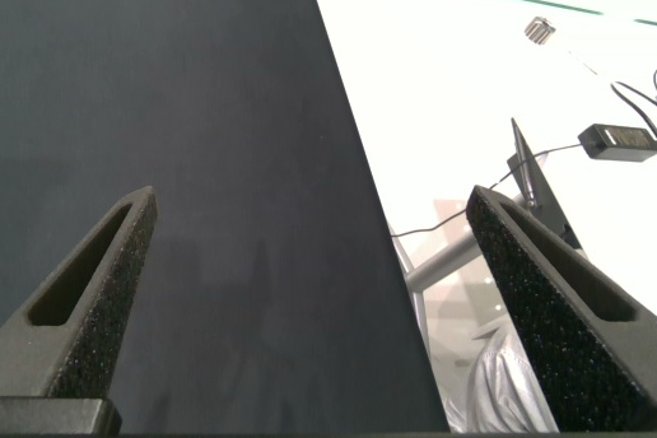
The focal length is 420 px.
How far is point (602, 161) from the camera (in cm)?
65.4
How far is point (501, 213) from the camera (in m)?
0.108
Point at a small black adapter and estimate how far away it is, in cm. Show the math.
Pixel: (613, 141)
Edges: (618, 159), (620, 126)
Span in the image = √((620 − 618)² + (159 − 126)²) = 33 px
True span ≈ 5.4 cm
Distance from the camera = focal length × true span ÷ span in the image = 420 × 5.4 ÷ 33 = 68.7 cm
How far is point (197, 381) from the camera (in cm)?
33.7
